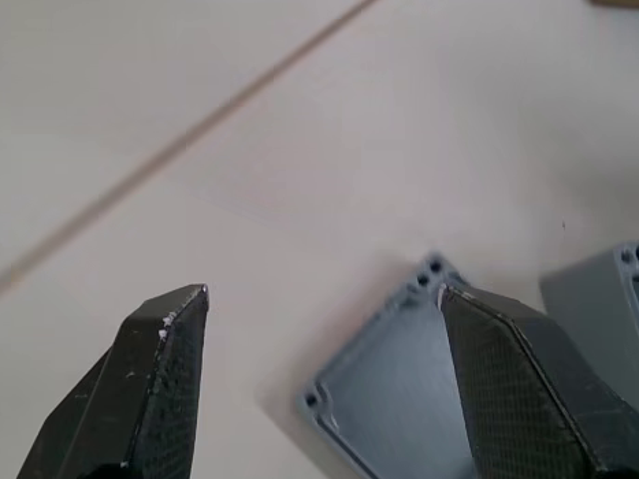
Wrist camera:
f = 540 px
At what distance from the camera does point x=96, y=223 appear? Close to 188 millimetres.
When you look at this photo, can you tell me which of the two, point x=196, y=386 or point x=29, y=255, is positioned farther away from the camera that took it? Point x=29, y=255 sits farther back.
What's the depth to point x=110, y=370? I'd say 67 millimetres.
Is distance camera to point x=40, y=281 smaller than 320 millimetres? yep
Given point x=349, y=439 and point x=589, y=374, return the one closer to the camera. Point x=589, y=374 is the nearer one.
